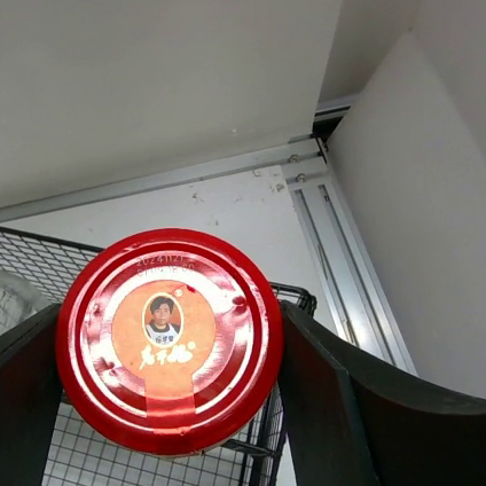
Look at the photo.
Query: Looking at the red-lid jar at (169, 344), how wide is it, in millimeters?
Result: Approximately 58 millimeters
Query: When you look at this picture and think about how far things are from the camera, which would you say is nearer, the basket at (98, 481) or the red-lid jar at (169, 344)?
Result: The red-lid jar
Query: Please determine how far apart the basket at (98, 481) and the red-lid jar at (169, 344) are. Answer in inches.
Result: Approximately 14.6 inches
